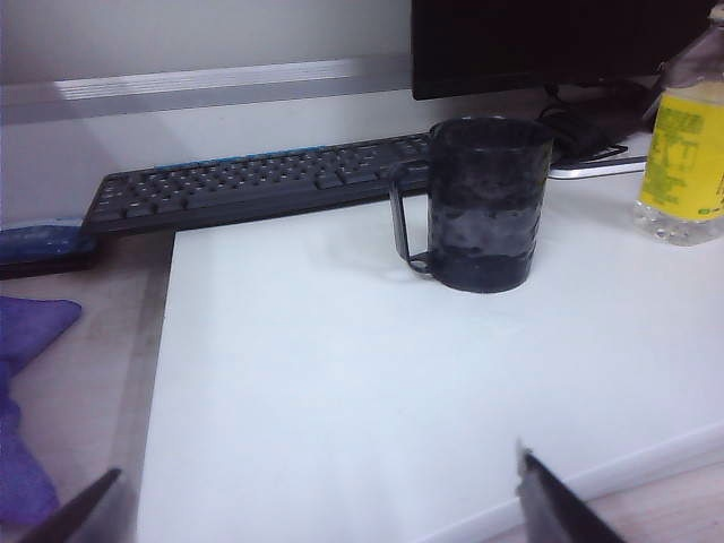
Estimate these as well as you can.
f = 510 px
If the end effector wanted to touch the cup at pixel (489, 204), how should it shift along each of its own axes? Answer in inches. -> 3.1 inches to the right, 1.4 inches down and 9.0 inches forward
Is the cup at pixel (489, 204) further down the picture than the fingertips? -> no
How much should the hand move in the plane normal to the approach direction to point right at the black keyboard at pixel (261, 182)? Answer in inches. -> 3.8 inches to the left and 3.1 inches down
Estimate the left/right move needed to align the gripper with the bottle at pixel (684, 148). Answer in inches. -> 8.9 inches to the right
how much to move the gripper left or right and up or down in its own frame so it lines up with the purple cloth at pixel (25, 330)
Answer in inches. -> 10.0 inches to the left and 5.8 inches down
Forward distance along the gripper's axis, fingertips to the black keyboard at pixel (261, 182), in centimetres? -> around 39.2 centimetres
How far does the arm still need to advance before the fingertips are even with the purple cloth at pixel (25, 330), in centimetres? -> around 25.2 centimetres
